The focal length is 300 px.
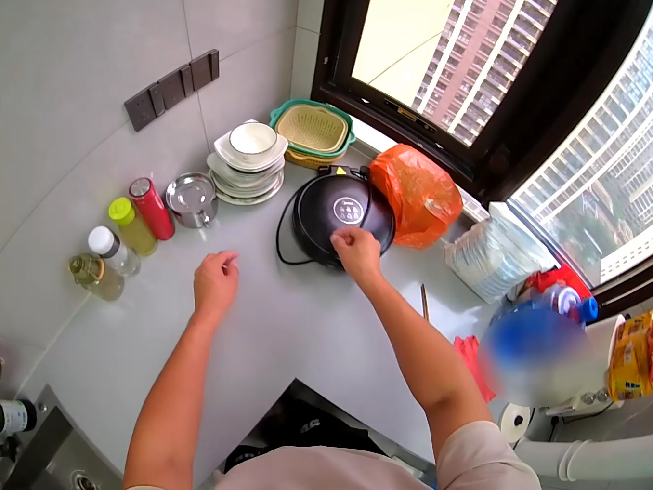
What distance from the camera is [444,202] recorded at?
0.79 meters

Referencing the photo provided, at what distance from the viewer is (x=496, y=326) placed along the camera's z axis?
81.9cm

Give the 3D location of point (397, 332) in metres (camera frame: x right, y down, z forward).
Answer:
(0.121, 0.144, 0.467)

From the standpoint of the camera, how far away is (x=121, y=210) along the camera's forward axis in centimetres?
54.6

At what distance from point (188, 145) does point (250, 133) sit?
0.577 feet

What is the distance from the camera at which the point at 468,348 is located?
778 mm

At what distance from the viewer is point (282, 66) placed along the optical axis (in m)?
0.84

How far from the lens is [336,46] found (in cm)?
81.3

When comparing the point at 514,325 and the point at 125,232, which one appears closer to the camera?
the point at 125,232

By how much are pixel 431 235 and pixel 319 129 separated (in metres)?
0.51

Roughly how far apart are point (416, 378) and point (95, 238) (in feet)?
2.26

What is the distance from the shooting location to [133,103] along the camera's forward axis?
1.510 feet

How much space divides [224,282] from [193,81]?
478 millimetres

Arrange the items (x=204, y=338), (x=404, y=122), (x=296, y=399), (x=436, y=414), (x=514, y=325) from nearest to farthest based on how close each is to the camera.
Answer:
(x=436, y=414) < (x=204, y=338) < (x=514, y=325) < (x=404, y=122) < (x=296, y=399)

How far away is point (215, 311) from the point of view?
446 mm

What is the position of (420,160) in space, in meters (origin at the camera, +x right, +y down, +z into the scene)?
(0.274, -0.238, 0.796)

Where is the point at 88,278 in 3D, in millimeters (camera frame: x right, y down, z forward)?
(-538, 76, 511)

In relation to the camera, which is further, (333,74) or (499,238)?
(333,74)

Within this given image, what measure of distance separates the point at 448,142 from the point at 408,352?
27.97 inches

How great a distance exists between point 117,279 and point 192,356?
1.473 feet

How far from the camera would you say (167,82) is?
499 millimetres

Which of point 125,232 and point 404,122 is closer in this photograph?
point 125,232

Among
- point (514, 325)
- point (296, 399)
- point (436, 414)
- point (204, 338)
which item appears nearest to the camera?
point (436, 414)
